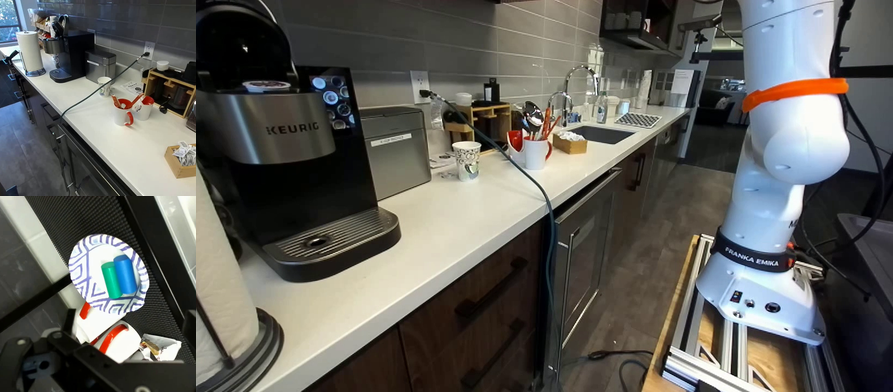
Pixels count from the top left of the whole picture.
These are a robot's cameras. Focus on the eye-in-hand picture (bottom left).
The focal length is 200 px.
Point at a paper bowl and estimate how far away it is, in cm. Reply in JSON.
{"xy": [93, 260], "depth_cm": 35.3}
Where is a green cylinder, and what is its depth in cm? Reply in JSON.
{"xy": [111, 280], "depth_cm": 33.2}
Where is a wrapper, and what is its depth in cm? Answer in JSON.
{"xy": [163, 346], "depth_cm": 38.5}
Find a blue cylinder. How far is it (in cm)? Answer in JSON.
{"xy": [125, 275], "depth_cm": 31.4}
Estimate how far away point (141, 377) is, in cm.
7.5
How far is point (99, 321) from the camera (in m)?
0.424
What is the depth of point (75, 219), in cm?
38.6
